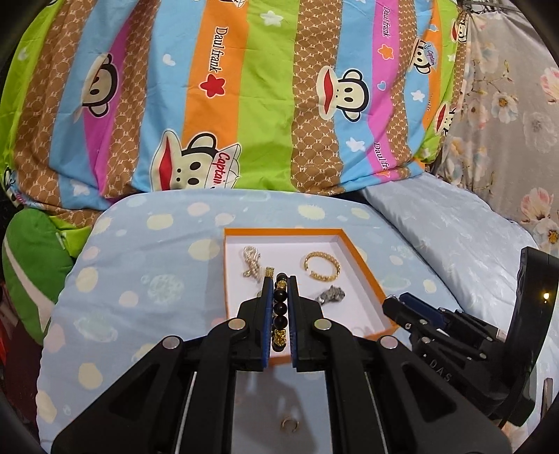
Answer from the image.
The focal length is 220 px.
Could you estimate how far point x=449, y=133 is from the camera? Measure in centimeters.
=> 75.7 centimeters.
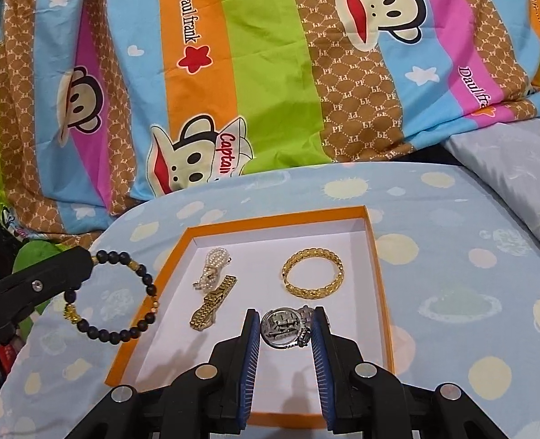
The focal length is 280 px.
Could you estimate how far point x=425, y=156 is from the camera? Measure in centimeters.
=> 41.0 centimeters.
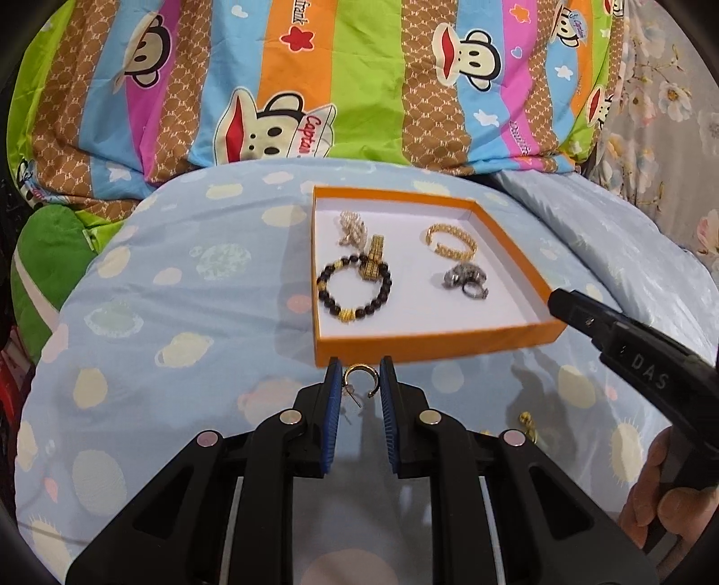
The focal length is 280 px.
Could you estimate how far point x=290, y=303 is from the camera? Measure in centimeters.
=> 20.0 centimeters.
